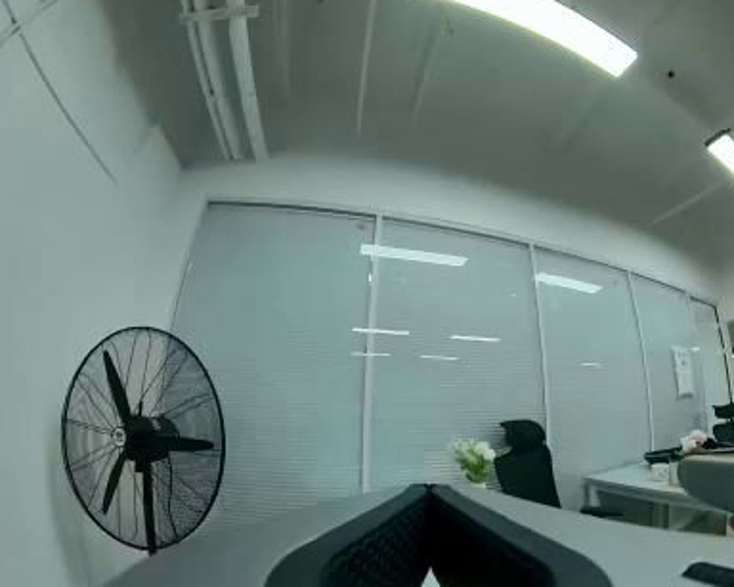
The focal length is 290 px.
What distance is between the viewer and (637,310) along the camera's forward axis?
1.775 m

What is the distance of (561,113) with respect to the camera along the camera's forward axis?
2.077m

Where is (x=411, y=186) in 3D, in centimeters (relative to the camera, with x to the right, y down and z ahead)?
(28.6, -74.2, 196.1)

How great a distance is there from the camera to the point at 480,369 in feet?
4.897

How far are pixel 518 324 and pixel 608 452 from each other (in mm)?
1136

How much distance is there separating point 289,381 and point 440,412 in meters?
0.794

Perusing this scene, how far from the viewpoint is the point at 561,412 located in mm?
1411

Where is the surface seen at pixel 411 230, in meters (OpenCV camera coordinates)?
(0.273, -0.403, 1.821)

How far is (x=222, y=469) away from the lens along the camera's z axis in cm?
80.1

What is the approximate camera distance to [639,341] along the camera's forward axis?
1662 mm

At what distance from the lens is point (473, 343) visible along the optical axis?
1554 mm

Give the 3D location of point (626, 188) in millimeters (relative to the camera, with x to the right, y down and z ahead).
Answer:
(2747, -1321, 2377)

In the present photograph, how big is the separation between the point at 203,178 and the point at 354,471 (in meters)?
2.006

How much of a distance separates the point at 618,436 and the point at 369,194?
2.413m

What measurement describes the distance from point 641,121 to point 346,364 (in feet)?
11.127

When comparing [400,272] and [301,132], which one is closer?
[400,272]

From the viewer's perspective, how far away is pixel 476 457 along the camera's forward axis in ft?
2.590

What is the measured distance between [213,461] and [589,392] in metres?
2.094

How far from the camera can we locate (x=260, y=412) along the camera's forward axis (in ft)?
4.459

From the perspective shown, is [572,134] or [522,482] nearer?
[522,482]
